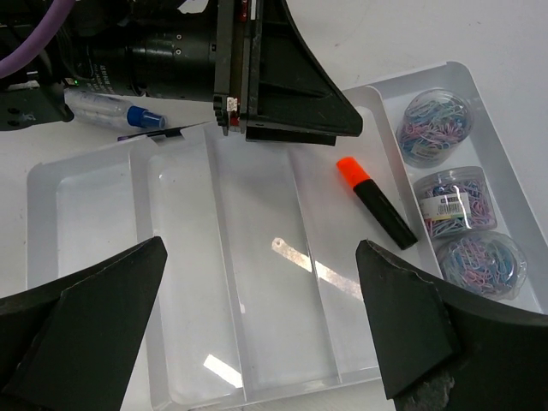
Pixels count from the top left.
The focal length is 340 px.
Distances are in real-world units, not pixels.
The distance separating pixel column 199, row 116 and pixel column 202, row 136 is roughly 40 millimeters.
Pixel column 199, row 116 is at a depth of 393 millimeters.
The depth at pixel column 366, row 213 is 337 millimeters.
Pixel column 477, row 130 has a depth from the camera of 333 millimeters.
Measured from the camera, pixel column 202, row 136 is 367 millimeters away.
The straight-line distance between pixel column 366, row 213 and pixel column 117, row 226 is 265 millimeters.
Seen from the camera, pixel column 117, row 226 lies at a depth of 365 millimeters.
